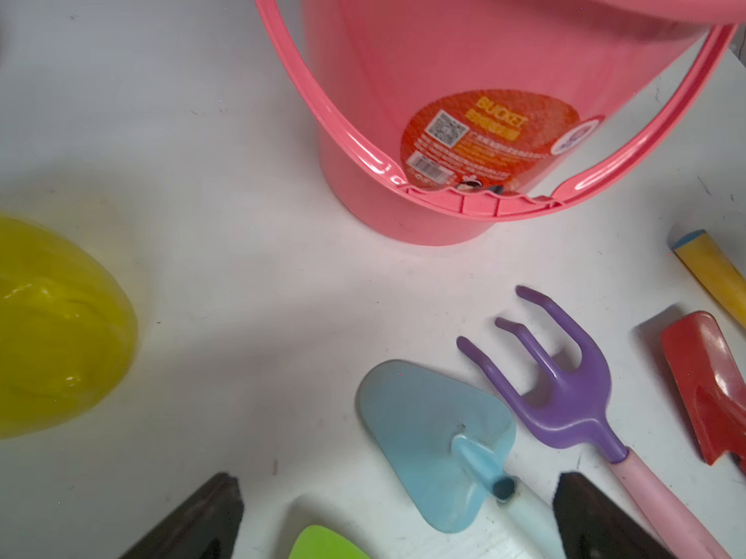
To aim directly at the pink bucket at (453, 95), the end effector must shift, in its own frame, up.
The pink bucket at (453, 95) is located 12.5 cm from the end effector's fingertips.
